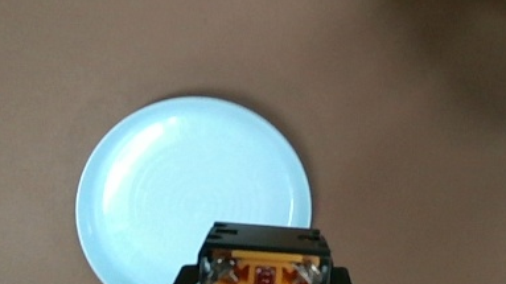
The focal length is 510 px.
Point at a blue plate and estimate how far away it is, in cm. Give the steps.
Location: (190, 163)
Endpoints: (82, 247), (281, 136)
Size in the image = √((281 − 82)² + (247 − 136)²) = 228 px
True size ≈ 18.1 cm
Depth = focal length × true size / size in the image = 510 × 18.1 / 228 = 40.5 cm
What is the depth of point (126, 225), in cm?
41.3
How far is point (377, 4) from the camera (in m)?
0.421
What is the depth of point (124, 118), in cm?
40.2
